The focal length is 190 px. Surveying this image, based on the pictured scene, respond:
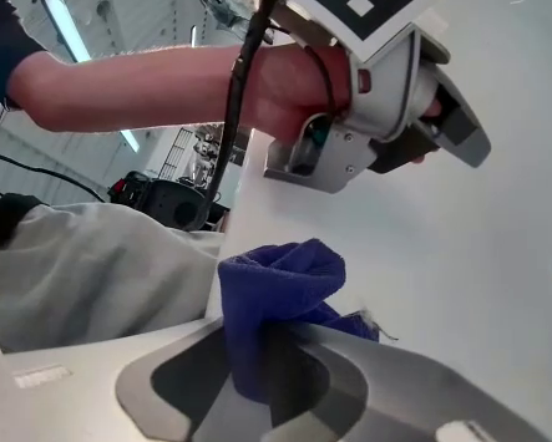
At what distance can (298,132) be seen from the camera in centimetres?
13.4

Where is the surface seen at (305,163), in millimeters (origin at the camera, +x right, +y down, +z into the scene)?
(23, -44, 142)

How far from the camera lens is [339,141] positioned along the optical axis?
0.398 ft

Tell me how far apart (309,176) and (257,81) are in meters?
0.08

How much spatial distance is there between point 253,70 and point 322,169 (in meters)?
0.09

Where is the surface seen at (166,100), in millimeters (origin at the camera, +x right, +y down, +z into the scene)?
(-86, -100, 123)

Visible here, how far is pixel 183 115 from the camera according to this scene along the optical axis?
135 mm

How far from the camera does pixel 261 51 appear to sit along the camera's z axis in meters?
0.10

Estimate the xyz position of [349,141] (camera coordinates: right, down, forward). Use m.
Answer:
(0.050, -0.054, 0.121)

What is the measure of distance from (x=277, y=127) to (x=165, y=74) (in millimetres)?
102

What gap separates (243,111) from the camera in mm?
131

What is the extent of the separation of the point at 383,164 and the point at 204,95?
0.538 ft

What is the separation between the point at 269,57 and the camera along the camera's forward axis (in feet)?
0.34

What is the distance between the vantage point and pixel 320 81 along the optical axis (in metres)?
0.11

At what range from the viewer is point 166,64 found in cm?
11.2

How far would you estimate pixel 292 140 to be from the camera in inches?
5.52
